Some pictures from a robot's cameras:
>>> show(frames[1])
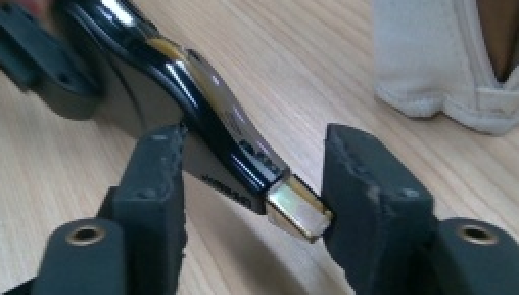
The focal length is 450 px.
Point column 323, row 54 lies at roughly 16.9 centimetres from the camera.
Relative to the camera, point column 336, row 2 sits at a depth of 18.5 centimetres.
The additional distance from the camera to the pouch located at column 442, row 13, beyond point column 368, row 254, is 3.4 centimetres.
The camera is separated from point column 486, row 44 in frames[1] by 11.6 centimetres.
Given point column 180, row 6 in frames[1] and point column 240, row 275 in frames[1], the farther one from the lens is point column 180, row 6 in frames[1].
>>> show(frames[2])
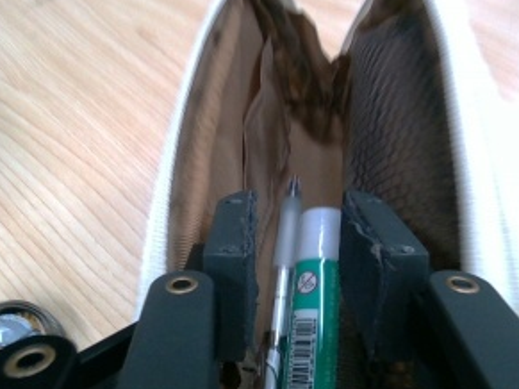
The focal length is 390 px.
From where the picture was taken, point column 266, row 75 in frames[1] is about 16.6 centimetres away.
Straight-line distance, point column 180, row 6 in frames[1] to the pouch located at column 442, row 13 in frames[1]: 12.2 centimetres.
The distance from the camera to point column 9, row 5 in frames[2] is 31.1 centimetres.
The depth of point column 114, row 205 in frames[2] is 21.2 centimetres.
